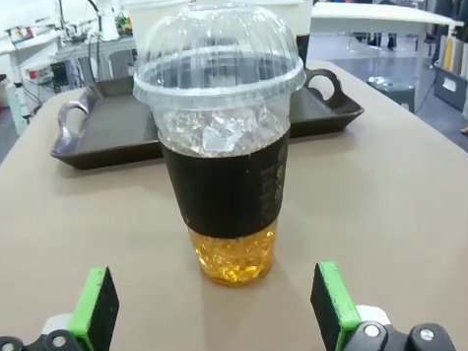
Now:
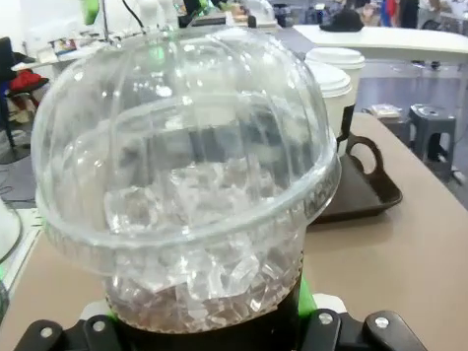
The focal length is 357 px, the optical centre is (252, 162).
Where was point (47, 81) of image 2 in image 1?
[5, 77]
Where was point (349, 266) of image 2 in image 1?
[315, 170]
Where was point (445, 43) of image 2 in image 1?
[401, 14]
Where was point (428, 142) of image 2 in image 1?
hidden
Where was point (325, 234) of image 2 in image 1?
hidden
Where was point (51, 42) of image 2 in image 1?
[8, 31]
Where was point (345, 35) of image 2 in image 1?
hidden
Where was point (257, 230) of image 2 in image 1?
moved
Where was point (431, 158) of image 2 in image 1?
hidden
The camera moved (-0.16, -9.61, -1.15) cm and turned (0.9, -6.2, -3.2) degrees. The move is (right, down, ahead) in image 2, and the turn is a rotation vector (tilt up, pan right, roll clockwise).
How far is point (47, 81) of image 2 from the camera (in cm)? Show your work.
Match in image 1: (5, 77)
Lens distortion: too large to triangulate
Depth ≈ 317.8 cm
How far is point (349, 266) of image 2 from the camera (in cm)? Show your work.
Match in image 1: (315, 170)
Lens distortion: too large to triangulate
Depth ≈ 37.1 cm
